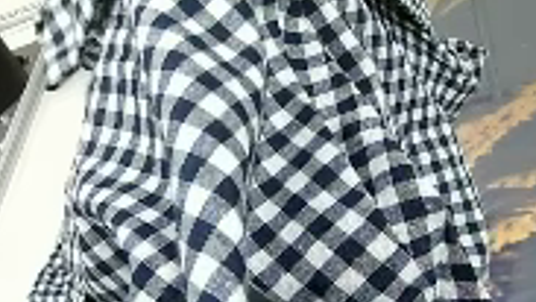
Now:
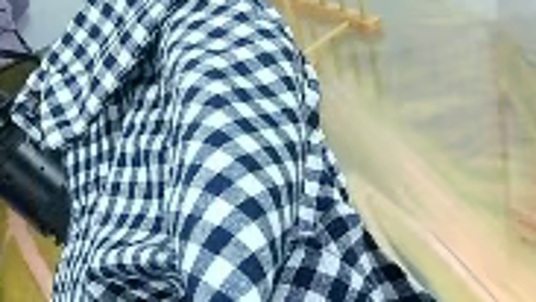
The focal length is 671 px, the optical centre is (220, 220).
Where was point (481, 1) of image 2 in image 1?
out of view
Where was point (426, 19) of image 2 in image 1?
out of view
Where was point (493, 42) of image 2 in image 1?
out of view
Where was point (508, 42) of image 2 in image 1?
out of view
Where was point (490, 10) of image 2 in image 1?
out of view
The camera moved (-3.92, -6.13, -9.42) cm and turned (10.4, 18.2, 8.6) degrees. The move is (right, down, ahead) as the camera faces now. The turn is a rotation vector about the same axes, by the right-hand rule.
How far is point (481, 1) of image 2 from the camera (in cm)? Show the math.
Match in image 1: out of view, so can't triangulate
Depth by eye: about 83.2 cm
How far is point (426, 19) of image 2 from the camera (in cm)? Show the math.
Match in image 1: out of view, so can't triangulate
Depth by eye: about 84.2 cm
